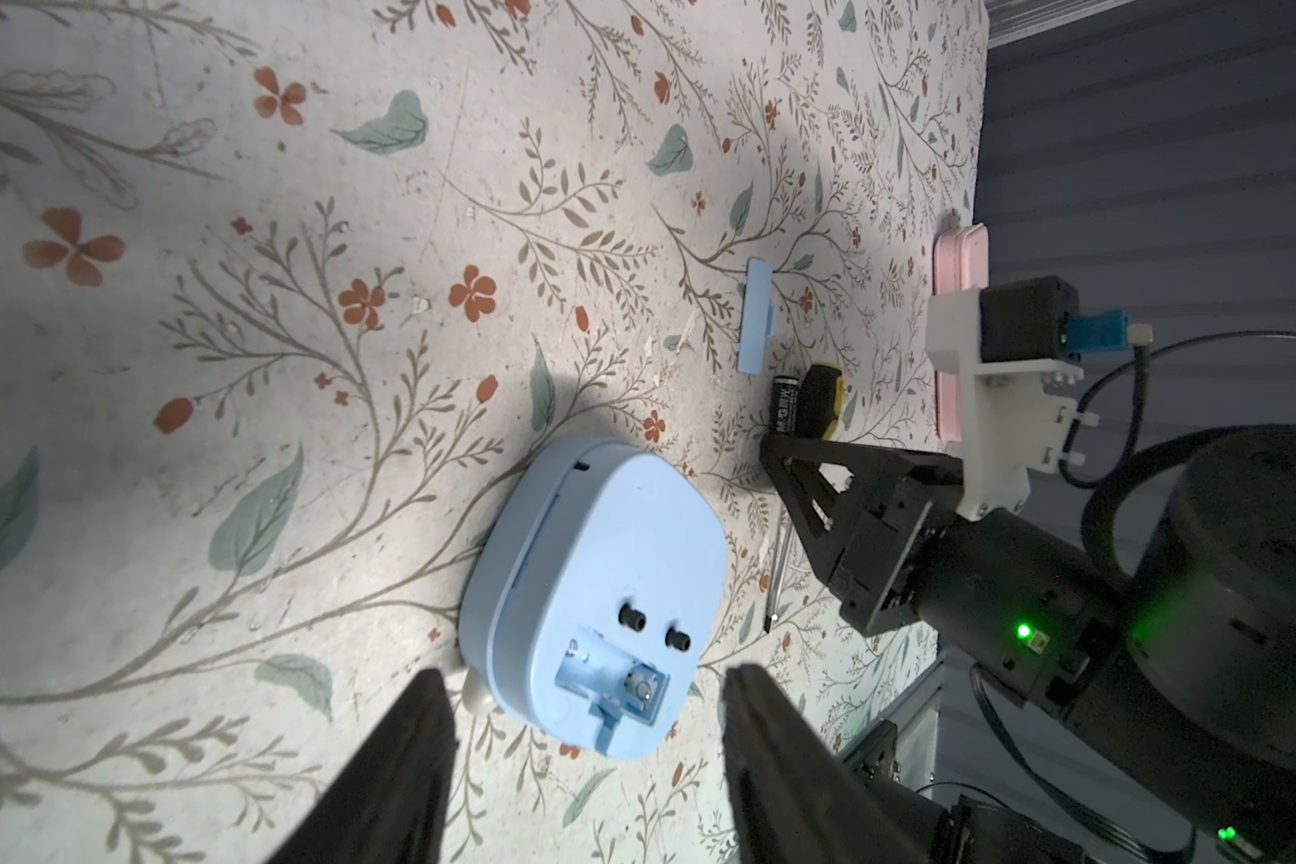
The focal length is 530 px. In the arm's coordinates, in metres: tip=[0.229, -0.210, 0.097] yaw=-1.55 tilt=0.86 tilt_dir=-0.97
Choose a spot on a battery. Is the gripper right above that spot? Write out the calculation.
Battery: at (785, 404)
Going straight down, the gripper lands at: (388, 573)
Gap right in the image ≈ 0.223 m
Gap up in the image ≈ 0.037 m
Image right, in the arm's axes = (cos(yaw), sin(yaw)) = (cos(-1.55), sin(-1.55)) = (0.021, -1.000)
Image up, in the arm's axes = (-sin(yaw), cos(yaw)) = (1.000, 0.021)
Move = gap right × image right + gap up × image up = 0.223 × (0.021, -1.000) + 0.037 × (1.000, 0.021) = (0.042, -0.222) m
Target = tip + move = (0.229, -0.210) + (0.042, -0.222) = (0.271, -0.432) m
Length of the move = √(0.042² + (-0.222)²) = 0.226 m
Lined up (within 0.02 m)? 0.226 ≥ 0.02, so no
